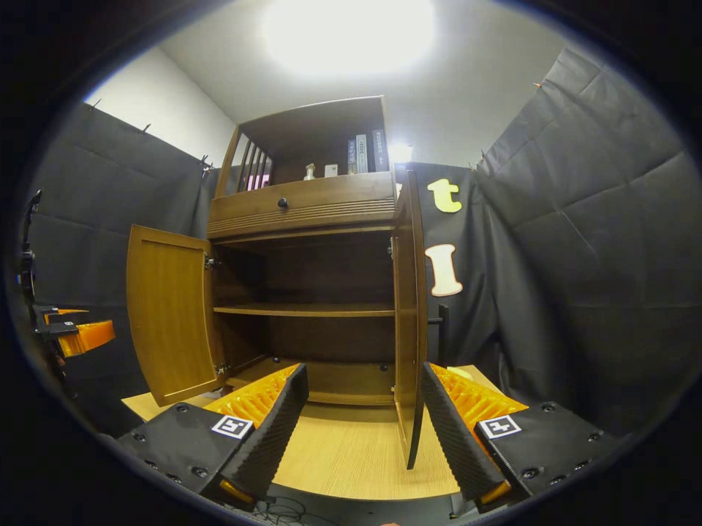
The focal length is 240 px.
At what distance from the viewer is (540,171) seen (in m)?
0.646

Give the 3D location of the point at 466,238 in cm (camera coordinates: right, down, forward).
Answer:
(65.6, -16.2, 121.7)

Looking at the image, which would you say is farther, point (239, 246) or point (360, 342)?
point (360, 342)

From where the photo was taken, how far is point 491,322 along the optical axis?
3.369 feet

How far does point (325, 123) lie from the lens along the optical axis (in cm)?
76.9

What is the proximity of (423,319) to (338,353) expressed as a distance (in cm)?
77.9

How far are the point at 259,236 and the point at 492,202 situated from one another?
1200mm

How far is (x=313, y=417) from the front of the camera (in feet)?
1.842

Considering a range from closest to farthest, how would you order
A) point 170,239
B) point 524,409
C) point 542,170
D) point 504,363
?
1. point 524,409
2. point 170,239
3. point 542,170
4. point 504,363

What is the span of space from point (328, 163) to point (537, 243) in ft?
3.196

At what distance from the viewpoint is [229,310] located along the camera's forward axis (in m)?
0.620

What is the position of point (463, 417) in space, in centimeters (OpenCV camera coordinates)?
(4.9, 7.8, 7.3)

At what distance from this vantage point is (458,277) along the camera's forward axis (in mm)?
1166

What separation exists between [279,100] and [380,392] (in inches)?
96.84

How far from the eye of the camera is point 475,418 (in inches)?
2.77

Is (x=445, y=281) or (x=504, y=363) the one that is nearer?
(x=504, y=363)

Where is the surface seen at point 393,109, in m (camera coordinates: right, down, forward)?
(0.327, -1.489, 1.572)

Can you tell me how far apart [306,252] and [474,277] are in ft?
2.924

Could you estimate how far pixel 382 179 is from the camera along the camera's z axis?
559 mm

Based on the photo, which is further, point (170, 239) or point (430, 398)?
point (170, 239)

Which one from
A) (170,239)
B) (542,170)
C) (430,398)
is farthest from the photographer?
(542,170)

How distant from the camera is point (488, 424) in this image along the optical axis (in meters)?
0.055

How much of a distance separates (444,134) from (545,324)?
1700 millimetres
